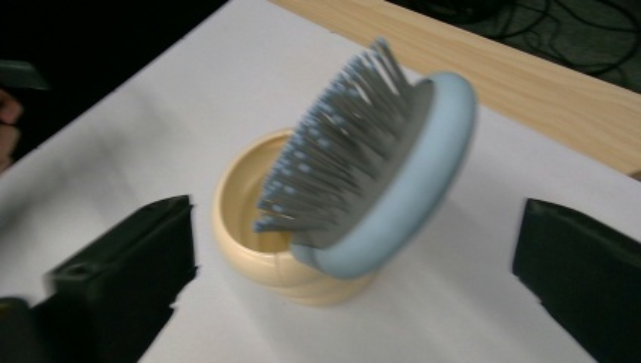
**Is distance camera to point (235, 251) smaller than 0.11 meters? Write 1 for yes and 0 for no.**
0

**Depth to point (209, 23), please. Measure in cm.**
49.1 centimeters

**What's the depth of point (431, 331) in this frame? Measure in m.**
0.221 meters

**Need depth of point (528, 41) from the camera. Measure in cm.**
118.2 centimeters

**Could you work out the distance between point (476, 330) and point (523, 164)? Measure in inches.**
5.3 inches

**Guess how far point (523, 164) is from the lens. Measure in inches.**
10.2 inches

